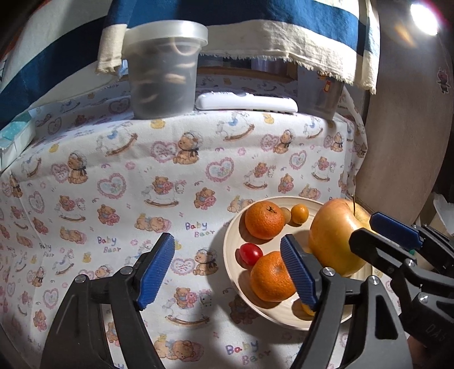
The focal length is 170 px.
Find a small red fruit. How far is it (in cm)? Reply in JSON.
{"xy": [251, 253], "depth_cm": 18.1}
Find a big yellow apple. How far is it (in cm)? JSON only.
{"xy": [333, 224], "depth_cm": 14.6}
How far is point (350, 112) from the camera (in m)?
0.269
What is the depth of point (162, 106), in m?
0.162
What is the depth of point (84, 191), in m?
0.155
